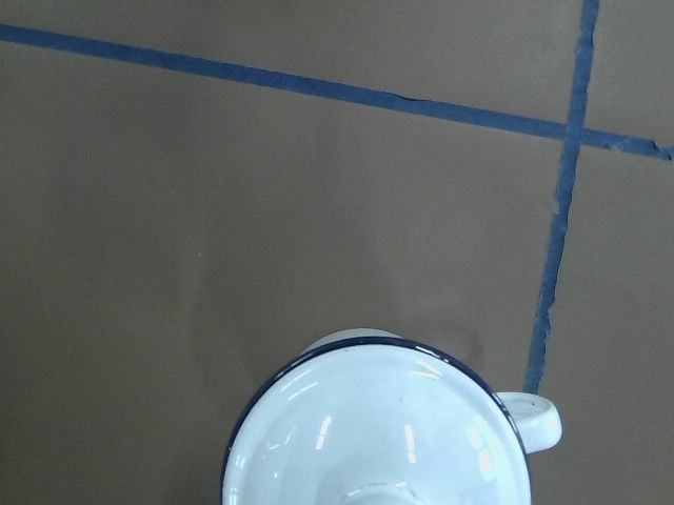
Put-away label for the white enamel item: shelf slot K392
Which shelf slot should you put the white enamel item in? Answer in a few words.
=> Shelf slot K392
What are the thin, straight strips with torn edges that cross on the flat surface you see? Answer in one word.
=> Tape
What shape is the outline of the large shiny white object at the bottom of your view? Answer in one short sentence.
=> Its outline is round.
How far is pixel (252, 79) from me, looking through this camera? In centimetres, please.
=> 28 centimeters
From this vantage point, how far off is the spot seen at (379, 420)? In centimetres, please.
=> 17 centimeters
Need depth of pixel (458, 203) from the camera. In centimetres, please.
=> 28 centimeters
Find the distance between pixel (494, 351) and the camera. In centimetres, please.
=> 27 centimeters
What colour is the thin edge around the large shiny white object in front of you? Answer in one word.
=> Blue
